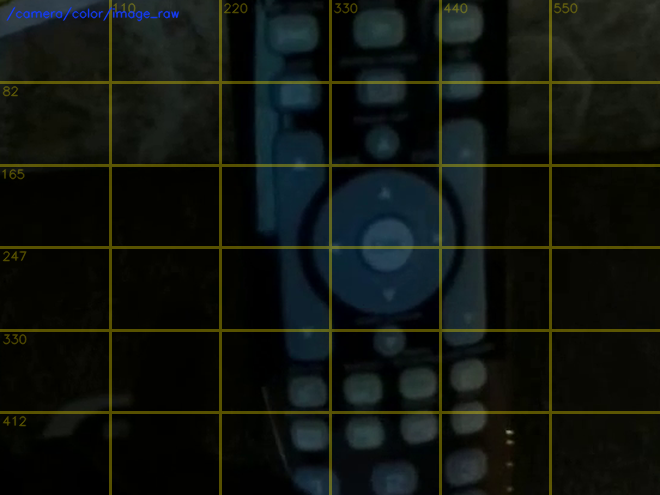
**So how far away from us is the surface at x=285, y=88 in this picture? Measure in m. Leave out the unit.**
0.145

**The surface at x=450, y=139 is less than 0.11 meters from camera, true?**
no

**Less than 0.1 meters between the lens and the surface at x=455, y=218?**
no

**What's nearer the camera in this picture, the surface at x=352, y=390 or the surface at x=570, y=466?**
surface at x=352, y=390

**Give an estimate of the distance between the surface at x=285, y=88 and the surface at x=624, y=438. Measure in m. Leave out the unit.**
0.131

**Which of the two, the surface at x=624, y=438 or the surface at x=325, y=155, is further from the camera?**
surface at x=624, y=438

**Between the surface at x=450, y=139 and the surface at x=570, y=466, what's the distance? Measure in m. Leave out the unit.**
0.103

